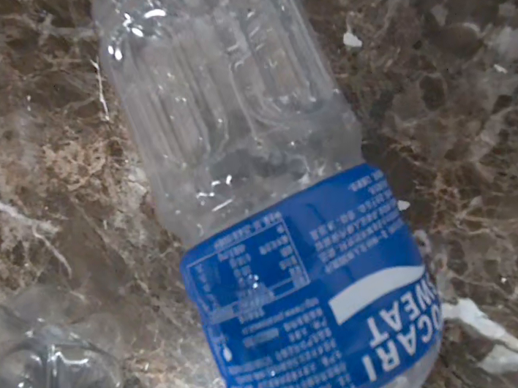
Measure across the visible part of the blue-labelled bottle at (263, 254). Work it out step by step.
Actual size: about 5.8 cm
Edge pixels: (185, 286), (396, 202)
Apparent size = sqrt((396 - 185)^2 + (286 - 202)^2) = 227 px
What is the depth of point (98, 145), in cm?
20.1
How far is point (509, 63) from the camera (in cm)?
15.8
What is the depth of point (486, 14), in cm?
16.1
